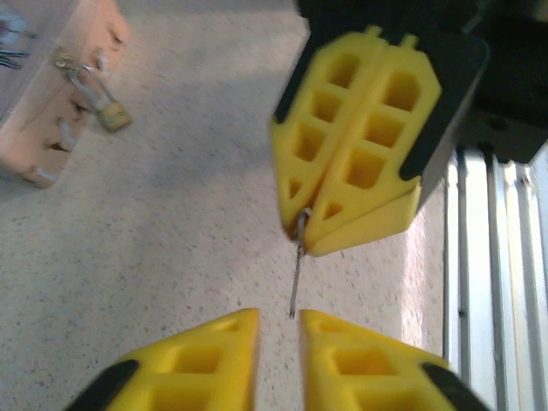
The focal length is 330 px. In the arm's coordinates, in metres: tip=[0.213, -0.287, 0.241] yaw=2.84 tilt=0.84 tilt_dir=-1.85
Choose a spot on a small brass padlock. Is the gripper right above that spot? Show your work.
Small brass padlock: at (110, 111)
Spot straight below the gripper: (286, 330)
Offset right in the image ≈ -0.197 m
Offset up in the image ≈ 0.229 m
Image right, in the arm's axes = (cos(yaw), sin(yaw)) = (cos(2.84), sin(2.84)) = (-0.955, 0.297)
Image up, in the arm's axes = (-sin(yaw), cos(yaw)) = (-0.297, -0.955)
Move = offset right × image right + offset up × image up = -0.197 × (-0.955, 0.297) + 0.229 × (-0.297, -0.955) = (0.120, -0.277) m
New position = tip + move = (0.213, -0.287) + (0.120, -0.277) = (0.333, -0.564) m
Distance to move = √(0.120² + (-0.277)²) = 0.302 m
Lined up (within 0.02 m)? 0.302 ≥ 0.02, so no
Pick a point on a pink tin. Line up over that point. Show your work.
Pink tin: at (51, 128)
Spot straight below the gripper: (286, 330)
Offset right in the image ≈ -0.244 m
Offset up in the image ≈ 0.194 m
Image right, in the arm's axes = (cos(yaw), sin(yaw)) = (cos(2.84), sin(2.84)) = (-0.955, 0.297)
Image up, in the arm's axes = (-sin(yaw), cos(yaw)) = (-0.297, -0.955)
Move = offset right × image right + offset up × image up = -0.244 × (-0.955, 0.297) + 0.194 × (-0.297, -0.955) = (0.175, -0.258) m
New position = tip + move = (0.213, -0.287) + (0.175, -0.258) = (0.388, -0.545) m
Distance to move = √(0.175² + (-0.258)²) = 0.312 m
Lined up to begin with (within 0.02 m)? 0.312 ≥ 0.02, so no
